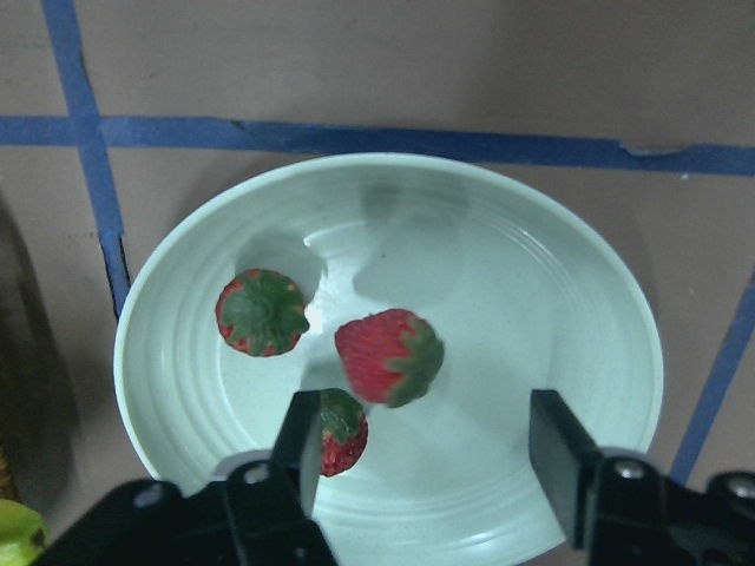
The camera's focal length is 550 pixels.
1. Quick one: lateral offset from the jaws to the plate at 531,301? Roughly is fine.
4cm right
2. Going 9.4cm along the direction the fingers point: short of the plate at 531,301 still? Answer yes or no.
No
